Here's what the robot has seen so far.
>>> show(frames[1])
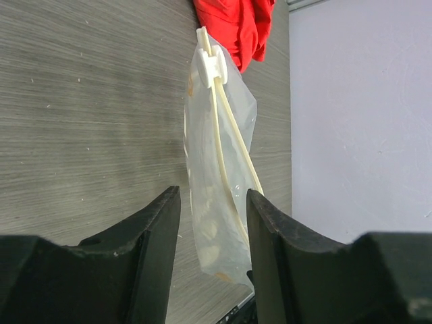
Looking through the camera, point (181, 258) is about 388 mm away.
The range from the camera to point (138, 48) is 327 mm.
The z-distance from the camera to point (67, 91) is 259 mm.
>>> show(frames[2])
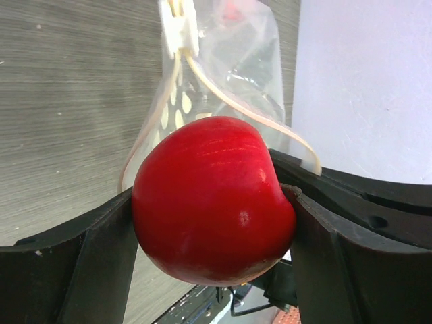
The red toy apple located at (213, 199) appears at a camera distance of 97 mm.
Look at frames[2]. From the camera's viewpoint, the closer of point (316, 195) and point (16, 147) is point (316, 195).
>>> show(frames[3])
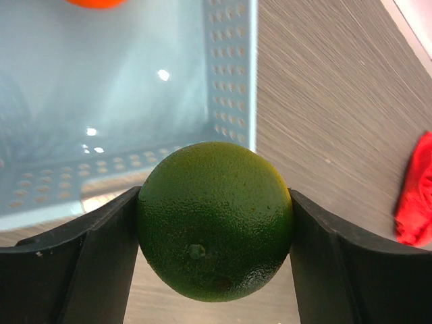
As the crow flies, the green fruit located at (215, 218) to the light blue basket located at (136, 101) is 191 mm.
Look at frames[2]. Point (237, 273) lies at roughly 101 mm from the camera.
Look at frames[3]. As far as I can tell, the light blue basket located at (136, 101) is 257 mm from the camera.
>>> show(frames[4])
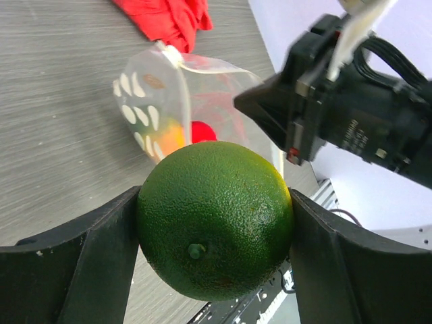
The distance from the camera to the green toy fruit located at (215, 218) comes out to 101 mm.
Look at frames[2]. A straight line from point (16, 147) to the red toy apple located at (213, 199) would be 201 mm long.
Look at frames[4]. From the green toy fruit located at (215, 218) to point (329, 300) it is 47 mm.
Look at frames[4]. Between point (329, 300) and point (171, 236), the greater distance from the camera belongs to point (171, 236).
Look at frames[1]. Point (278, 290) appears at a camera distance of 71 mm.
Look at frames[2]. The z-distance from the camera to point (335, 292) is 85 mm.
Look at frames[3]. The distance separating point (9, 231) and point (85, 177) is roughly 99 mm.
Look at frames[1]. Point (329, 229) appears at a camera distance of 752 mm.
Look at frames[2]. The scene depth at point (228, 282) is 106 mm.
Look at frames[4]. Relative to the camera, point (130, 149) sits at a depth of 425 mm.
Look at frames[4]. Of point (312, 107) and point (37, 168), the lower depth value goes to point (312, 107).
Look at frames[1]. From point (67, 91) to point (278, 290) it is 270 mm.
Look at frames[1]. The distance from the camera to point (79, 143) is 269 mm.
